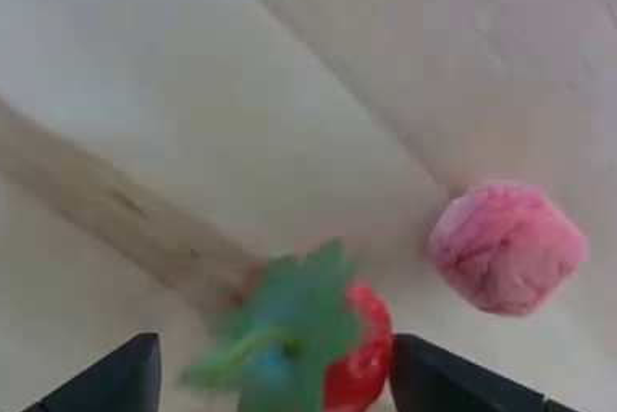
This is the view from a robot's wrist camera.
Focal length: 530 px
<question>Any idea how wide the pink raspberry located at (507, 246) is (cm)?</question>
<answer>About 2.6 cm.</answer>
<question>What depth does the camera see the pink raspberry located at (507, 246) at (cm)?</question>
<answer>I'd say 9.7 cm.</answer>
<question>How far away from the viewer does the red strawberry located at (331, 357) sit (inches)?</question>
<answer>Close to 3.9 in.</answer>
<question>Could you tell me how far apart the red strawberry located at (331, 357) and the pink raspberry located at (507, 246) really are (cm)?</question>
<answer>Best guess: 3.9 cm.</answer>
